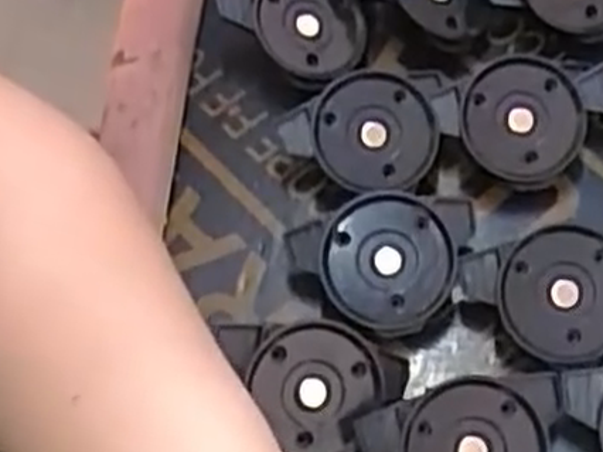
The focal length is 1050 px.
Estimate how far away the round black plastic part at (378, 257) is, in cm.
33.4
